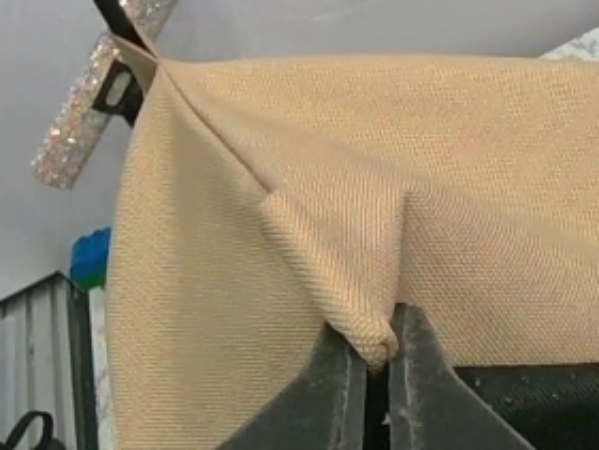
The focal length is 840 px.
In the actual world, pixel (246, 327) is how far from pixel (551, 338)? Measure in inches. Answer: Just about 2.8 inches.
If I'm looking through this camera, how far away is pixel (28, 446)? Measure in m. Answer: About 0.782 meters from the camera.
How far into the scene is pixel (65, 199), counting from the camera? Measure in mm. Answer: I'd estimate 873 millimeters.
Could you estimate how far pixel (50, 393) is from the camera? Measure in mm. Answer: That's 829 millimeters.
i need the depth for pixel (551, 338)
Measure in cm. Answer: Roughly 19.0 centimeters.
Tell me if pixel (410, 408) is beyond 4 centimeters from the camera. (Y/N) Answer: Y
